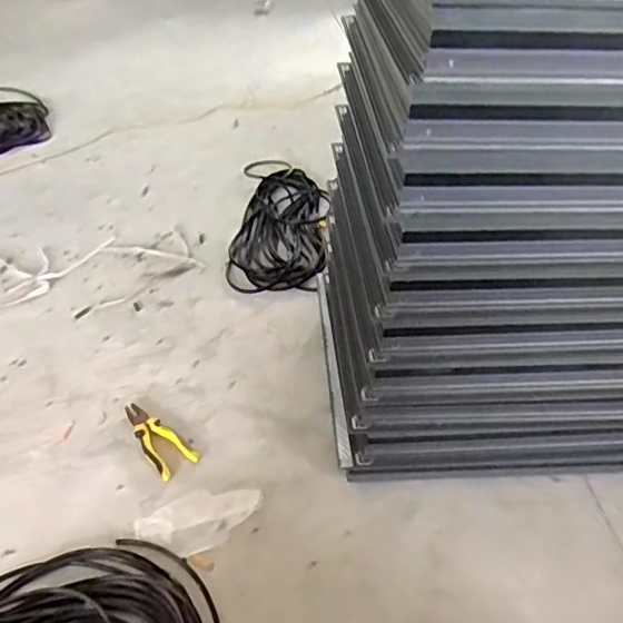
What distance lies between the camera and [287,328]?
1.420m

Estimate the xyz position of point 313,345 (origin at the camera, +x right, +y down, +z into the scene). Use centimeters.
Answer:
(0.4, 7.3, 137.9)

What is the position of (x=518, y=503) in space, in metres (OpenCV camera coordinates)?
(0.357, 0.330, 1.095)

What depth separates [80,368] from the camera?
1.279 meters

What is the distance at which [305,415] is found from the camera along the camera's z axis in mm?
1232

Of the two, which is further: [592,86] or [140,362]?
[140,362]

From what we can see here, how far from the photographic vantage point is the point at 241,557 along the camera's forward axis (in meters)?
0.996

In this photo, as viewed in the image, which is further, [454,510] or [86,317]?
[86,317]

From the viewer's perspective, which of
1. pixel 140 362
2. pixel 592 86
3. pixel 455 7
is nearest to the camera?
pixel 455 7

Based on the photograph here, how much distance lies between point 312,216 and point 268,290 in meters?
0.344

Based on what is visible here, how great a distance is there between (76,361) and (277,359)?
0.412 m

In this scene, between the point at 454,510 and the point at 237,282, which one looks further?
the point at 237,282

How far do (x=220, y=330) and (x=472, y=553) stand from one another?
0.683 metres

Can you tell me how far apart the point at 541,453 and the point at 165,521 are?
2.108 ft

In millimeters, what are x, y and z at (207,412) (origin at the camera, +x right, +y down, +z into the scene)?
(-201, 194, 1228)

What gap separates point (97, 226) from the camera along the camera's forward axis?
1677 millimetres

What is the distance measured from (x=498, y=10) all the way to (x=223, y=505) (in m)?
0.818

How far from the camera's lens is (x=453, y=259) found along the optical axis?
826 millimetres

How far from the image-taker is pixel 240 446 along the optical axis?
3.845ft

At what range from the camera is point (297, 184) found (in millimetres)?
1819

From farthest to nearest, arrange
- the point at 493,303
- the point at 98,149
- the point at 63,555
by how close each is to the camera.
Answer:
the point at 98,149, the point at 63,555, the point at 493,303

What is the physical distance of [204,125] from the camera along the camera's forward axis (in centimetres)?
212.5

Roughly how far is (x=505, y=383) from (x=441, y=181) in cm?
37.9
